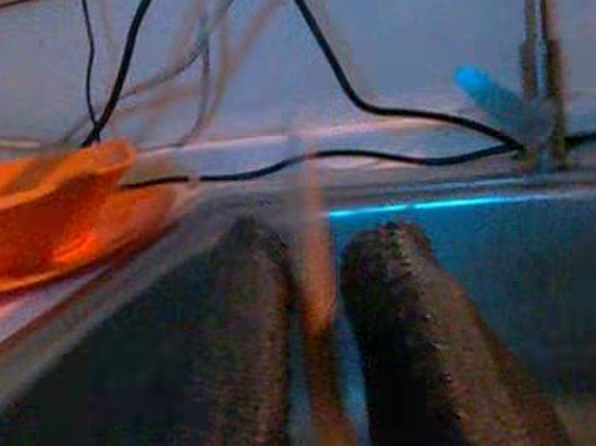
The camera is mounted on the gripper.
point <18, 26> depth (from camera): 22.3 inches
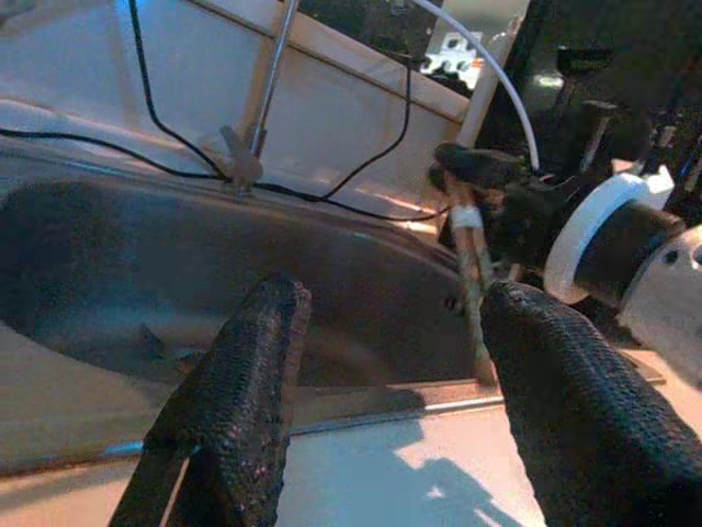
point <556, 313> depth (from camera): 3.1 inches
